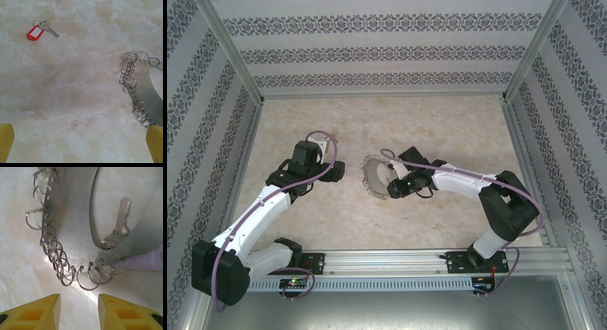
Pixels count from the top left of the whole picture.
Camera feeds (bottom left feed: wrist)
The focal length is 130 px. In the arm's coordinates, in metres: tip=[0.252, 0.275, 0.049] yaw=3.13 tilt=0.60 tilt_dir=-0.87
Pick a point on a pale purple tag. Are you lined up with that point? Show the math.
Pale purple tag: at (152, 259)
Spot straight below the gripper: (95, 286)
Offset right in the image ≈ 0.049 m
Offset up in the image ≈ 0.027 m
Image right, in the arm's axes = (cos(yaw), sin(yaw)) = (cos(3.13), sin(3.13)) = (-1.000, 0.012)
Image up, in the arm's axes = (-sin(yaw), cos(yaw)) = (-0.012, -1.000)
Move = offset right × image right + offset up × image up = 0.049 × (-1.000, 0.012) + 0.027 × (-0.012, -1.000) = (-0.049, -0.026) m
New position = tip + move = (0.252, 0.275) + (-0.049, -0.026) = (0.203, 0.249) m
Length of the move = √((-0.049)² + (-0.026)²) = 0.055 m
Lined up (within 0.02 m)? 0.055 ≥ 0.02, so no
